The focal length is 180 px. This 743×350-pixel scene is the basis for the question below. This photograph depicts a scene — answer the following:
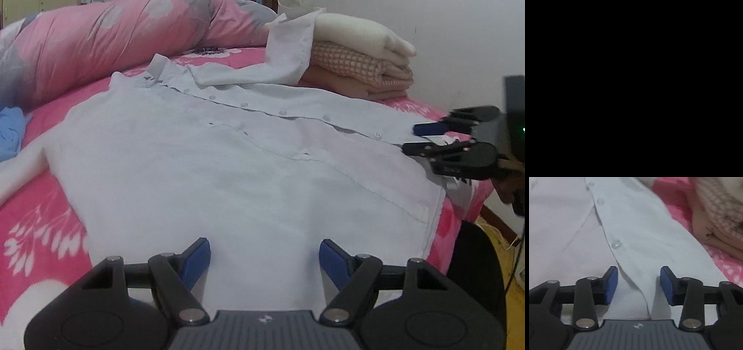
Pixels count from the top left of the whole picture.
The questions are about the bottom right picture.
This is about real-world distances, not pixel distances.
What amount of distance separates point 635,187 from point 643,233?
0.147m

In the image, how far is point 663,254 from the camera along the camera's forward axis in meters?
0.187

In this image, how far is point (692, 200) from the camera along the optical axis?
0.363m

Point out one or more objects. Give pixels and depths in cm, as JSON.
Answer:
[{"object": "shirt", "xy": [635, 223], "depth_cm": 20.8}]

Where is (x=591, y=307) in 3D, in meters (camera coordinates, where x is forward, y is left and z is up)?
(0.072, 0.018, -0.018)

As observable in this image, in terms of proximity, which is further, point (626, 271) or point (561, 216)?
point (561, 216)

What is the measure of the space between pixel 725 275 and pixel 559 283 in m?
0.236

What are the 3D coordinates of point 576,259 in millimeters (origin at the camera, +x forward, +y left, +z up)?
(149, 50, 2)

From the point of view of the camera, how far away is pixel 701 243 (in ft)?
0.949

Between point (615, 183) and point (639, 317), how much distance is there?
24.7 centimetres

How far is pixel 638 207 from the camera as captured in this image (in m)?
0.259

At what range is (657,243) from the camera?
196 millimetres

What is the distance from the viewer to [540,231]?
160mm

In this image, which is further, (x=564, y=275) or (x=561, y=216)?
(x=561, y=216)

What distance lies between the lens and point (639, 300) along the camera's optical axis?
143 millimetres

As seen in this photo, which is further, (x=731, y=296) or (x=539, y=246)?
(x=539, y=246)

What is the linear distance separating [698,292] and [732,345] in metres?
0.036

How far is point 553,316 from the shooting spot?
0.062 metres
